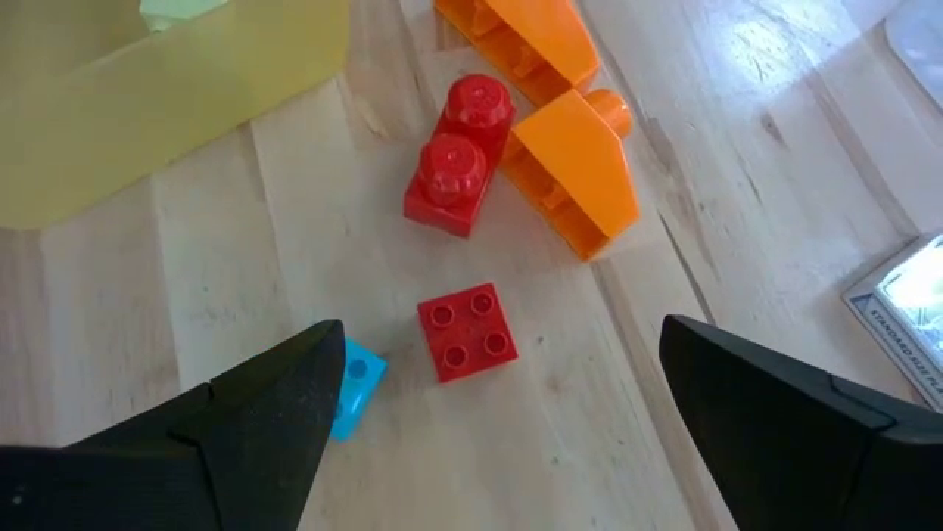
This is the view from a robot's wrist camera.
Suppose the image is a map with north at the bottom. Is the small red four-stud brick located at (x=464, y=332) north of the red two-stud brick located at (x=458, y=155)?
yes

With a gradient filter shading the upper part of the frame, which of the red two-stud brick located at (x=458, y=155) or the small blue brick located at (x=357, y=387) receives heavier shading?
the red two-stud brick

